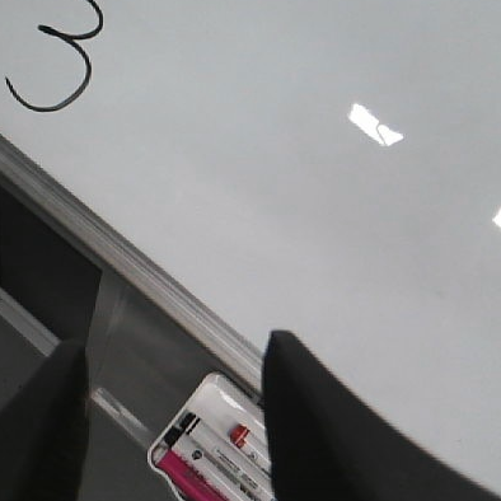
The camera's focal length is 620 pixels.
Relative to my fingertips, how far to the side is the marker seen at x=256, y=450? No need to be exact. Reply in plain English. Roughly 6 cm right for the marker seen at x=256, y=450.
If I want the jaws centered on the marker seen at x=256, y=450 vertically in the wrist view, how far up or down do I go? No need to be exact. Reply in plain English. That's 25 cm down, gripper frame.
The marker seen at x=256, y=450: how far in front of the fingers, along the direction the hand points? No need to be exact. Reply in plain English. Approx. 27 cm.
